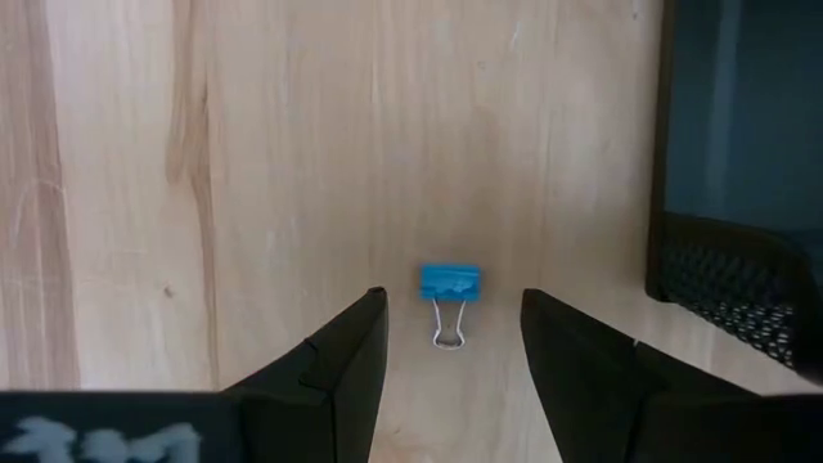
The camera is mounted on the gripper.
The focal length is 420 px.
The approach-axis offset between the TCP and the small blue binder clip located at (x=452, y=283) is 0.6 cm.
